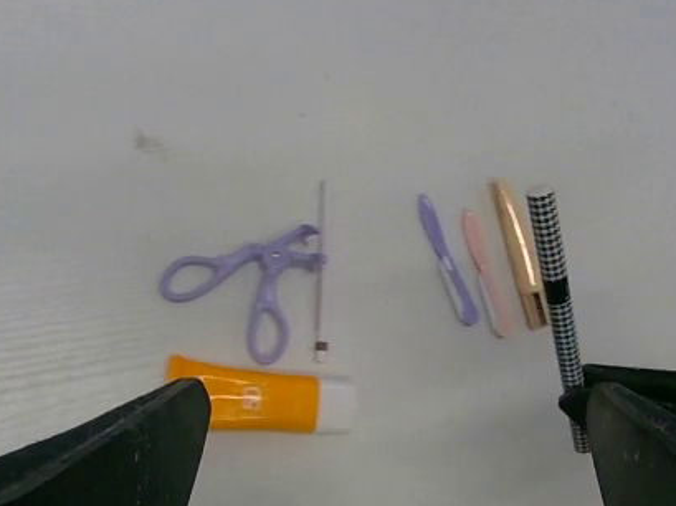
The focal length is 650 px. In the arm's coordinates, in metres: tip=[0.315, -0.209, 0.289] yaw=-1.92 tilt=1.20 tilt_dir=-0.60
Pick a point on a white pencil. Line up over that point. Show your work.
White pencil: pixel (323, 186)
Spot straight below the gripper: (162, 440)
Error right in the image ≈ 0.087 m
Error up in the image ≈ 0.175 m
Image right, in the arm's axes = (cos(yaw), sin(yaw)) = (cos(-1.92), sin(-1.92)) = (-0.342, -0.940)
Image up, in the arm's axes = (-sin(yaw), cos(yaw)) = (0.940, -0.342)
Move = error right × image right + error up × image up = 0.087 × (-0.342, -0.940) + 0.175 × (0.940, -0.342) = (0.135, -0.142) m
New position = tip + move = (0.315, -0.209) + (0.135, -0.142) = (0.450, -0.351) m
Distance to move = √(0.135² + (-0.142)²) = 0.196 m
Lined up to begin with (within 0.02 m)? 0.196 ≥ 0.02, so no
